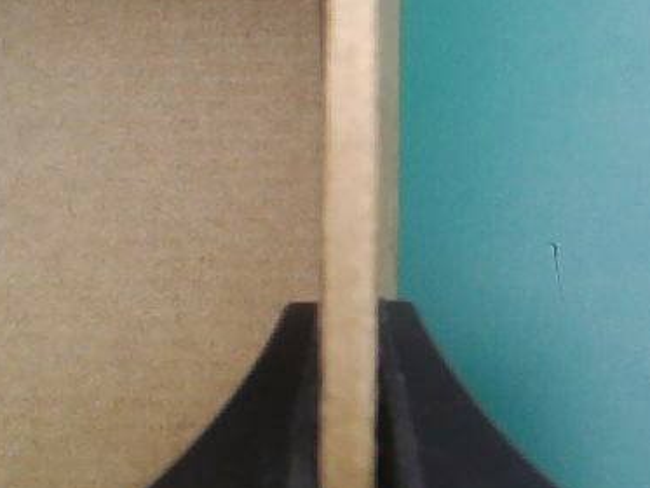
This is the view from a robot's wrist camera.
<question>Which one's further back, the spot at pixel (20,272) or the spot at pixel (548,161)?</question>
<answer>the spot at pixel (548,161)</answer>
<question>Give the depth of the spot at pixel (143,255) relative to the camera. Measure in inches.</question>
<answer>~6.6 in</answer>
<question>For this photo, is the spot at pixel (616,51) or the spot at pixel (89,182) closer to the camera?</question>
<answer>the spot at pixel (89,182)</answer>
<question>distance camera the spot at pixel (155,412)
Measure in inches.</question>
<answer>~6.7 in</answer>
